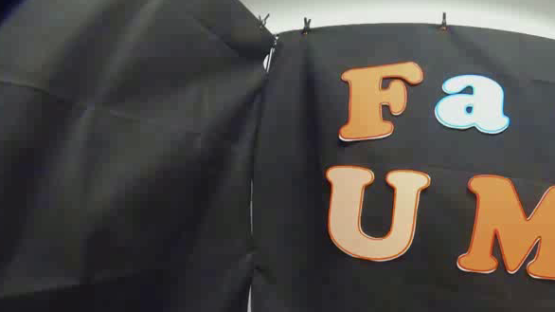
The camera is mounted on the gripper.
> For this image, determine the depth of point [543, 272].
20.7 inches
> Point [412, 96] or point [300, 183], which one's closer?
point [412, 96]
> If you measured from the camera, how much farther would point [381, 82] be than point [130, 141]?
11.6 inches
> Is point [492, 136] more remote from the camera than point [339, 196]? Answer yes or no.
no
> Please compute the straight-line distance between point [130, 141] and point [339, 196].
25.8 inches
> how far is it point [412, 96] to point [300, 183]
20.0 inches
